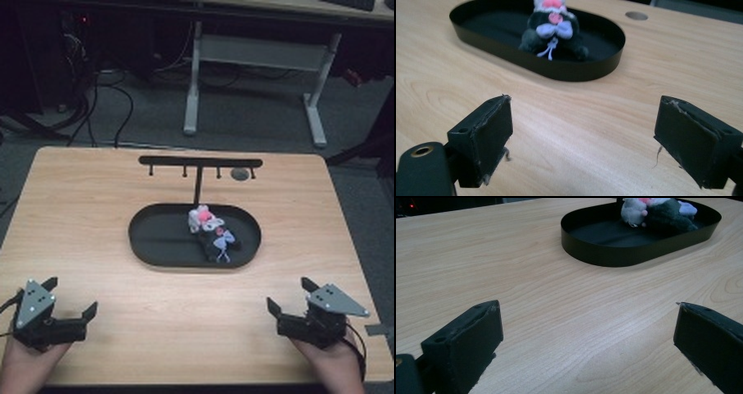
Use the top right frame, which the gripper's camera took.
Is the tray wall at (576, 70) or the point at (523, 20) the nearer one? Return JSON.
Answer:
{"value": "tray wall at (576, 70)"}
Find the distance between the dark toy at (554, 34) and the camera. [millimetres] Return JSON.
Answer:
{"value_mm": 234}
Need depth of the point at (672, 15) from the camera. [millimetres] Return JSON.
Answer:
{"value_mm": 404}
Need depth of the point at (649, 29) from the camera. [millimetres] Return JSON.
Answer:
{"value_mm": 347}
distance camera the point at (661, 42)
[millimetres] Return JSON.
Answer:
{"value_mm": 310}
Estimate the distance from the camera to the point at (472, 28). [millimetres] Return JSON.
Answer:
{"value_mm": 311}
